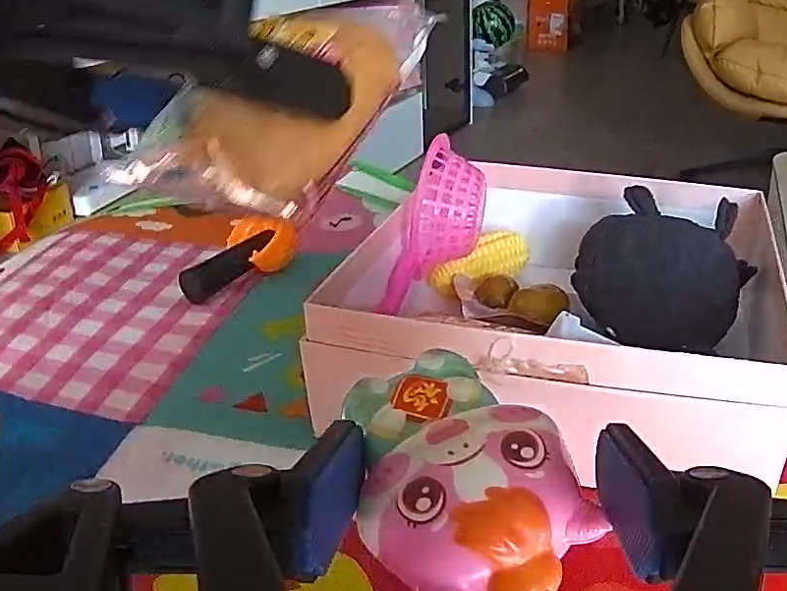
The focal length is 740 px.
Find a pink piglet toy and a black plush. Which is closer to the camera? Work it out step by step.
Pink piglet toy: at (479, 507), depth: about 11.4 cm
Black plush: at (648, 278), depth: about 34.4 cm
Depths: 11.4 < 34.4
Answer: pink piglet toy
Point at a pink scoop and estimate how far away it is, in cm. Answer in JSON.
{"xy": [440, 208], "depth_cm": 38.3}
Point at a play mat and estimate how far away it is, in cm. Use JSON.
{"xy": [77, 289], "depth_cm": 43.2}
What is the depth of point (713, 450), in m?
0.264
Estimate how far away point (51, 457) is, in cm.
29.4
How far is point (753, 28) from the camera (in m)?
1.839
